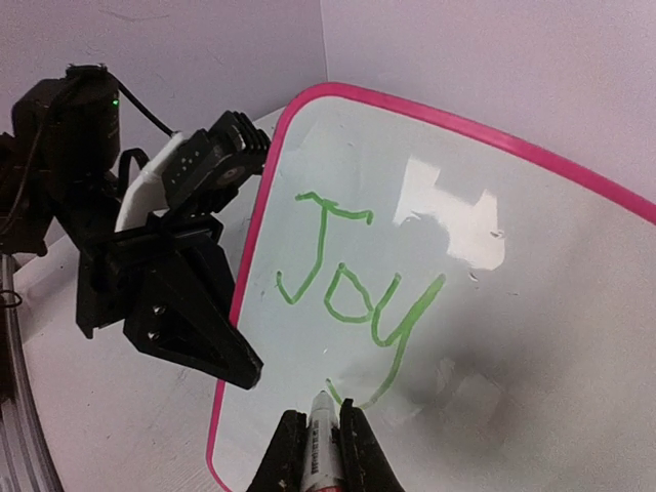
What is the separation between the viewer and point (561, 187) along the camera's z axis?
3.71 inches

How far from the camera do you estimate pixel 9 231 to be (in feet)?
0.579

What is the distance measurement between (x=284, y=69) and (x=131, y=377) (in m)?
0.641

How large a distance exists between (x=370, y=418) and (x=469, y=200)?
10.2 cm

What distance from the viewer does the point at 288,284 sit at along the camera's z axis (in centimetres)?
15.4

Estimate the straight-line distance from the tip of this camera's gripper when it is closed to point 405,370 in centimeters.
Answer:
5.0

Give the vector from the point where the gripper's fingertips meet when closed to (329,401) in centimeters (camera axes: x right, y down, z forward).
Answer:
(0.1, 0.4, 2.7)

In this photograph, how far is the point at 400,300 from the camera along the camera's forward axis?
0.425 ft

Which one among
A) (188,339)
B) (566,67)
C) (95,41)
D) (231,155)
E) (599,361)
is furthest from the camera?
(95,41)

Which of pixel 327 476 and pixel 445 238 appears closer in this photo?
pixel 327 476

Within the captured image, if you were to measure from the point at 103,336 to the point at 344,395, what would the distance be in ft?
1.132

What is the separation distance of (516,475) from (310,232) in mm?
138

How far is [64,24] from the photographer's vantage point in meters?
0.346

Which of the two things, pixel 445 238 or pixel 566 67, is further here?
pixel 566 67

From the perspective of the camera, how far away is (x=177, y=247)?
7.27 inches

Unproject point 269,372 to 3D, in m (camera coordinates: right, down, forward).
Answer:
(-0.026, 0.063, 0.172)

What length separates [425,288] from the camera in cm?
12.4

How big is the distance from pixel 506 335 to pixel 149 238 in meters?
0.175

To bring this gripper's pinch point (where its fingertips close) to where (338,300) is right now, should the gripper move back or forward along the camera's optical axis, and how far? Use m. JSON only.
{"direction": "forward", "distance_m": 0.049}

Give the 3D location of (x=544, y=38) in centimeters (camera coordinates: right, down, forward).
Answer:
(30.6, -28.6, 35.6)

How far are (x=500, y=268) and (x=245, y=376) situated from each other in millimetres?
132

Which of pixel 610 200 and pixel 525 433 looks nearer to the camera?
pixel 610 200

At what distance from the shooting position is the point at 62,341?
1.173 feet

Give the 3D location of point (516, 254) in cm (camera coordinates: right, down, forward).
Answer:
(6.5, 0.2, 10.6)

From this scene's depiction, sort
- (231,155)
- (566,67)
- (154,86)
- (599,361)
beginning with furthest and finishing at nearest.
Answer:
1. (154,86)
2. (566,67)
3. (231,155)
4. (599,361)

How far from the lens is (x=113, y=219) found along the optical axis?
19.1cm

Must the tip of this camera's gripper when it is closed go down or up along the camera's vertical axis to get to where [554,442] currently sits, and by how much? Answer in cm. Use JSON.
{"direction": "down", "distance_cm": 2.5}
